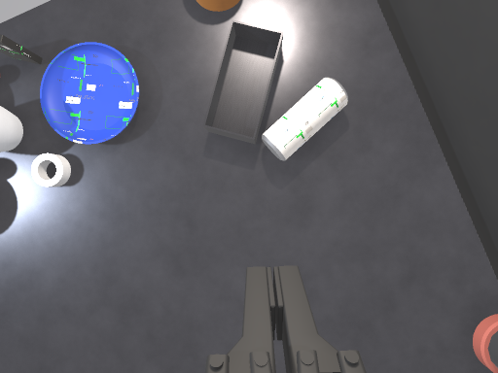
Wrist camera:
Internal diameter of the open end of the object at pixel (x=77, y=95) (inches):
6.2
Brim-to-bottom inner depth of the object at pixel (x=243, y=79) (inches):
1.6
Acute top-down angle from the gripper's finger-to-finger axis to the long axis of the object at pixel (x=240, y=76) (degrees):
73
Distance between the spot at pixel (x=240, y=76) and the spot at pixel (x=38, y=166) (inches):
14.2
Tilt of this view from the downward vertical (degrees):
3
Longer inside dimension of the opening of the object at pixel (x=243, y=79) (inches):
6.3
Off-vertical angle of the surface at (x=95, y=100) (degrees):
90
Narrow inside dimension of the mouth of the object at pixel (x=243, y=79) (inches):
2.9
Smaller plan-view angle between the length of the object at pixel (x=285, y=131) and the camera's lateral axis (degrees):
42
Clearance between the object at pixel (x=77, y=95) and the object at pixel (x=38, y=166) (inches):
1.3
